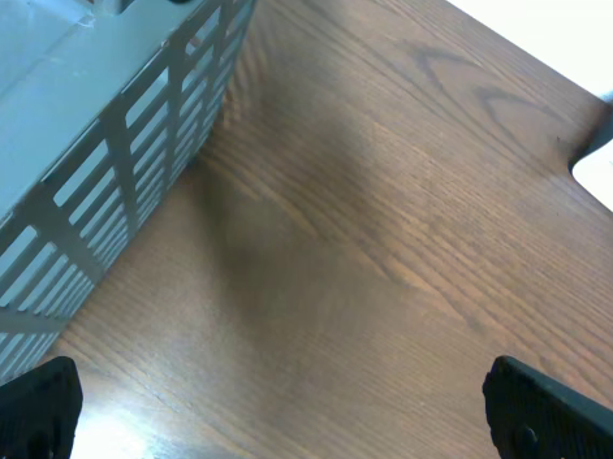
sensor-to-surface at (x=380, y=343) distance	0.373 m
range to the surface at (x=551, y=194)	0.474 m
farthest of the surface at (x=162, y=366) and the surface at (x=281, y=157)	the surface at (x=281, y=157)
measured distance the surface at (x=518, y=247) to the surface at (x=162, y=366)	0.360 m
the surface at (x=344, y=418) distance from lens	0.347 m
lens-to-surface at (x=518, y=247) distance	0.442 m
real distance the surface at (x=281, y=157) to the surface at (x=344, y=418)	0.235 m
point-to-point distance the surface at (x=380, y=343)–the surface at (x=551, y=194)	0.263 m
